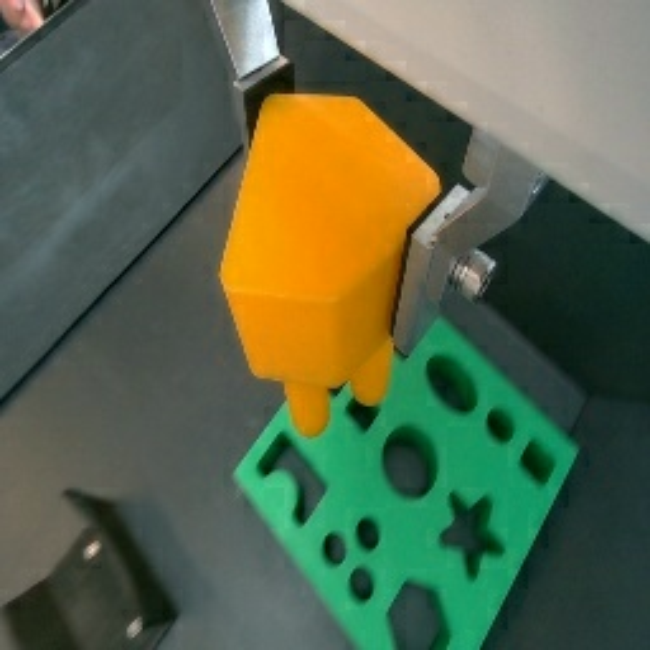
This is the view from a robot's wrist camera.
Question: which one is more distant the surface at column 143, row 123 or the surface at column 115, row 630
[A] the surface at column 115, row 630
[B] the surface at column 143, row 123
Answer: [B]

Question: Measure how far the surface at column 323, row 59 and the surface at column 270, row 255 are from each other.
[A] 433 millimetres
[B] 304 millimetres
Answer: [A]

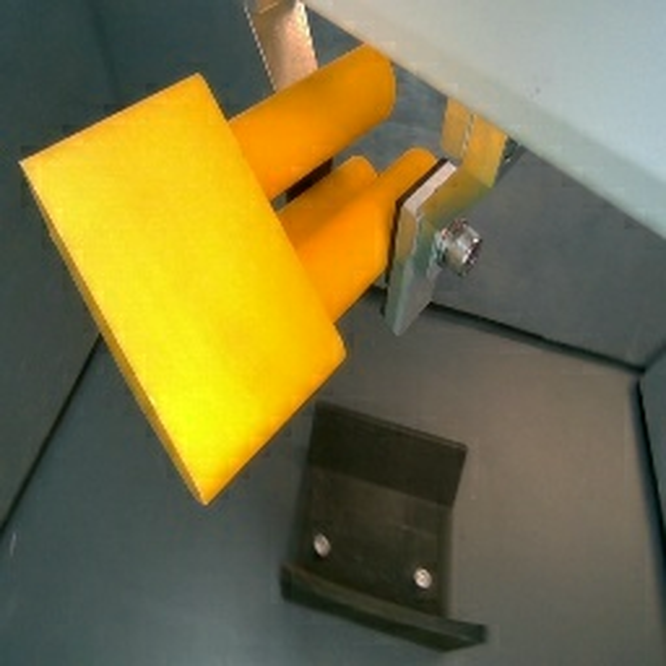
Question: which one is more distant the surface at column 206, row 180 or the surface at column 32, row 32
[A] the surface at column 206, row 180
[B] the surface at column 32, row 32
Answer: [B]

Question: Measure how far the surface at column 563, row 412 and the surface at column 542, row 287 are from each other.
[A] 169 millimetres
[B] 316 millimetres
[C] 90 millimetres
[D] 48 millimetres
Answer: [C]

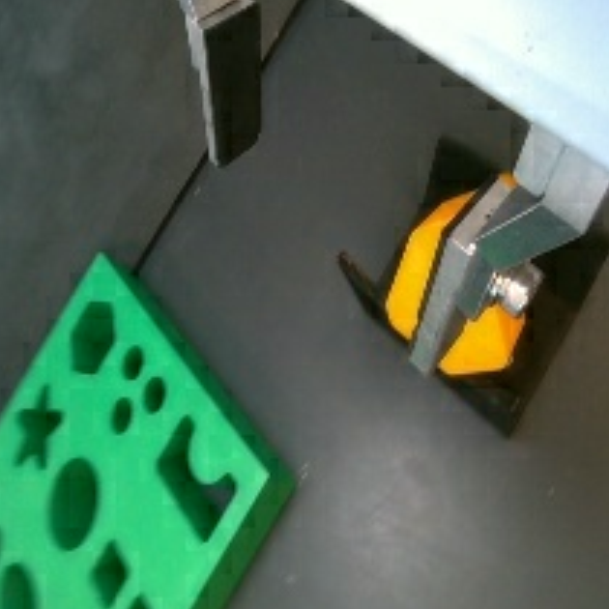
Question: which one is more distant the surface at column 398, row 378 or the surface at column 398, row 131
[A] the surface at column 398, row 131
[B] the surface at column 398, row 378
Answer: [A]

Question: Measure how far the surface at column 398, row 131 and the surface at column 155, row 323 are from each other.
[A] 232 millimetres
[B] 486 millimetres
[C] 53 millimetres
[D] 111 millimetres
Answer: [A]

